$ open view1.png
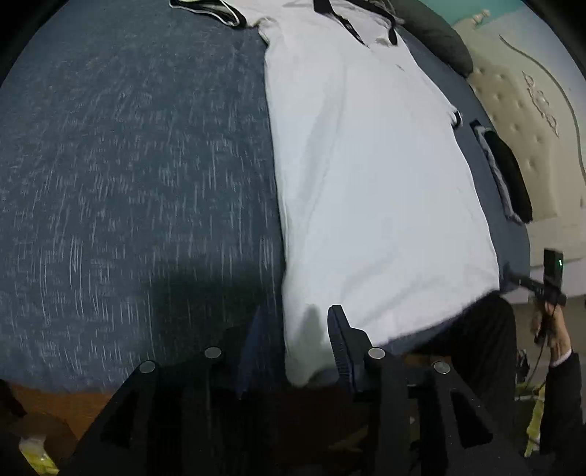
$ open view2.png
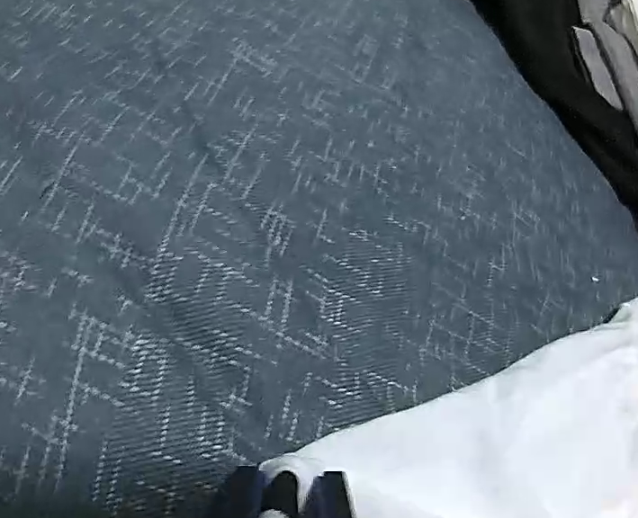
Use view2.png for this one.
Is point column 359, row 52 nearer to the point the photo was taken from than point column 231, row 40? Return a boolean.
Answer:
False
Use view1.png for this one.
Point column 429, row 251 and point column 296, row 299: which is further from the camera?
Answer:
Point column 429, row 251.
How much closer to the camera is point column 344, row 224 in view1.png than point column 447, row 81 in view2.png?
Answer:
10.6 cm.
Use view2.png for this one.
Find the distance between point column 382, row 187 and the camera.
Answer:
Roughly 21.0 cm.
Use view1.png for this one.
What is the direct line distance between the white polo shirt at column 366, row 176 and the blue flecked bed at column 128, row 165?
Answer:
Roughly 21.1 cm.
